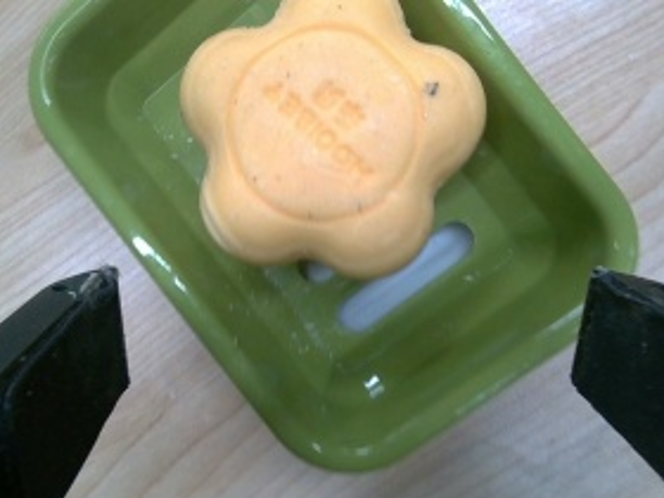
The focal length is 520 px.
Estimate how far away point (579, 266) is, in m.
0.117
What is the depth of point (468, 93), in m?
0.101
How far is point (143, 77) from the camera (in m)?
0.132
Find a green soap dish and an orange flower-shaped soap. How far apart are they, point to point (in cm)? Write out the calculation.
Green soap dish: at (354, 392), depth ≈ 13.6 cm
Orange flower-shaped soap: at (333, 110), depth ≈ 9.7 cm
Gap in the image plane ≈ 6.2 cm
Depth gap = 13.6 - 9.7 = 3.9 cm
Total distance = sqrt(gap in the image plane^2 + depth gap^2) = sqrt(6.2^2 + 3.9^2) = 7.3 cm
